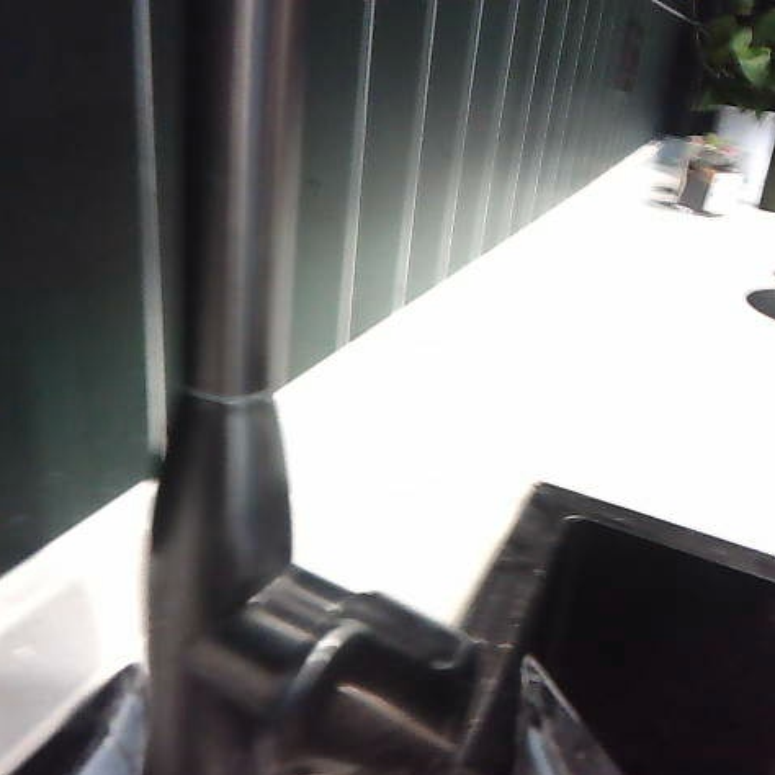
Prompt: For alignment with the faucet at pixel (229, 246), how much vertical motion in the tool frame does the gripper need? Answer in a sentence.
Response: In the tool frame, the up-or-down offset from the tool line to the faucet at pixel (229, 246) is 31 mm up.

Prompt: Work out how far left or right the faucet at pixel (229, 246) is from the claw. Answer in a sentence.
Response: The lateral shift required before the jaws line up with the faucet at pixel (229, 246) is 28 mm to the left.

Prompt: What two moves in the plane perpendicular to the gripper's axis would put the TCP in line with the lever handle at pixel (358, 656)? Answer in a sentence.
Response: To center the lever handle at pixel (358, 656) on the tool axis, the gripper moves 2 mm to the left and 60 mm down.

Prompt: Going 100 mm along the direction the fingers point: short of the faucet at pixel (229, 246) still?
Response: no

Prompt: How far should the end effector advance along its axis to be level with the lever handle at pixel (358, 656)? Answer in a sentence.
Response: Along the tool axis, the lever handle at pixel (358, 656) sits beyond the tool tip by 59 mm.

